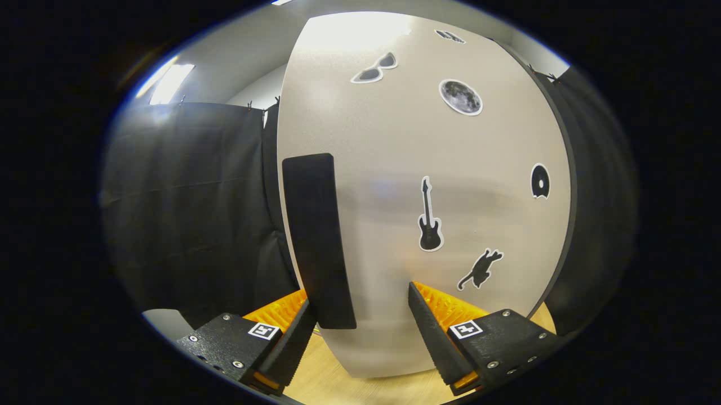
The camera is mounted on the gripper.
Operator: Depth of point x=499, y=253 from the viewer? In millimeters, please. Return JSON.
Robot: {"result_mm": 128}
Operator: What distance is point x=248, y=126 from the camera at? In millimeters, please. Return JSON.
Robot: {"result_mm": 816}
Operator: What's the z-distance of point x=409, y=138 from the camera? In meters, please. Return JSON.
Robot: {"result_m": 0.125}
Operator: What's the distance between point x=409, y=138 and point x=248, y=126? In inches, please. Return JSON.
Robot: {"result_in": 44.1}
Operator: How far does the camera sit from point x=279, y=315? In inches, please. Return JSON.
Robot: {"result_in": 3.4}
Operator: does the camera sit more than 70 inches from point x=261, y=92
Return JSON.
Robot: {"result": false}
